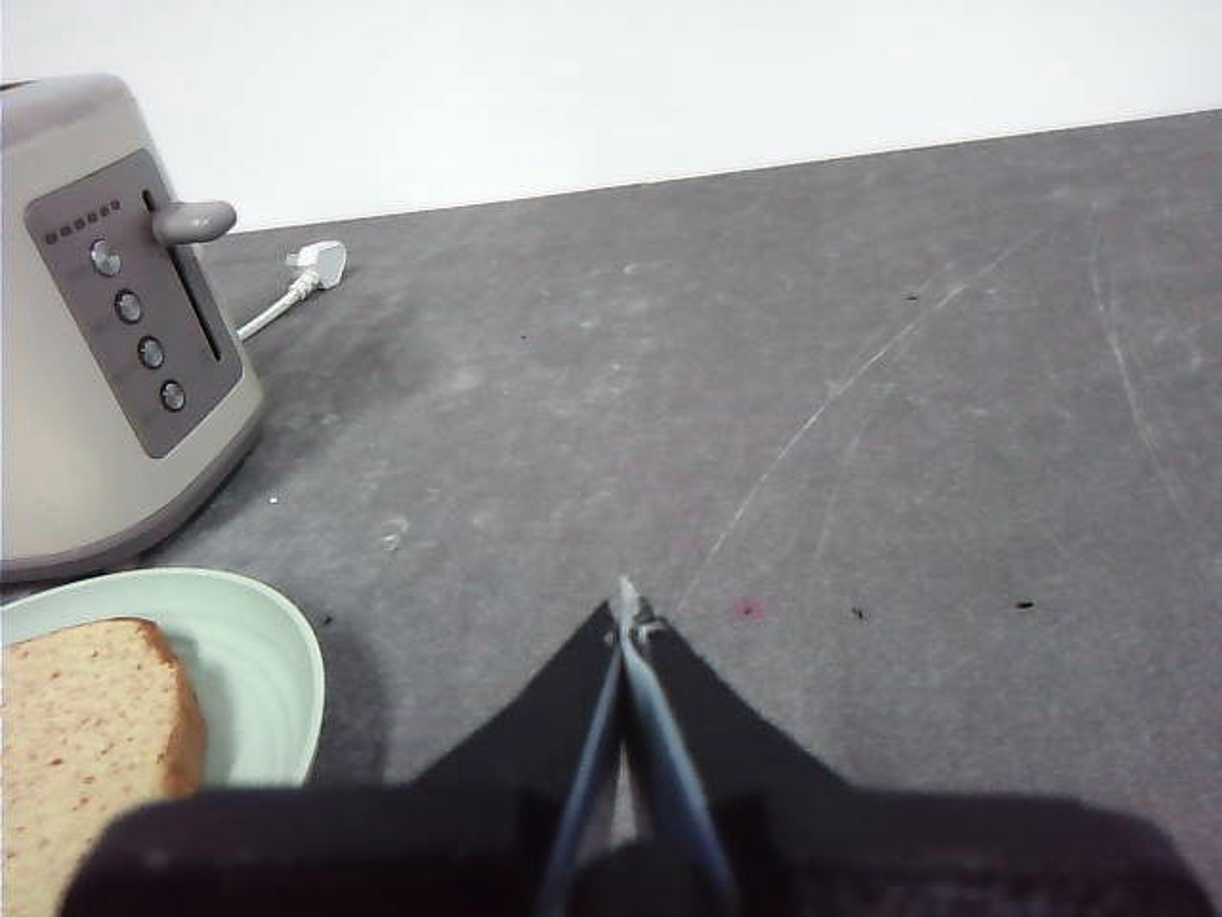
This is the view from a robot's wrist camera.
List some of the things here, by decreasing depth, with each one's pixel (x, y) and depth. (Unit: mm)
white power plug: [317, 264]; 646 mm
beige toaster: [128, 396]; 352 mm
light green plate: [254, 665]; 305 mm
bread slice: [100, 719]; 273 mm

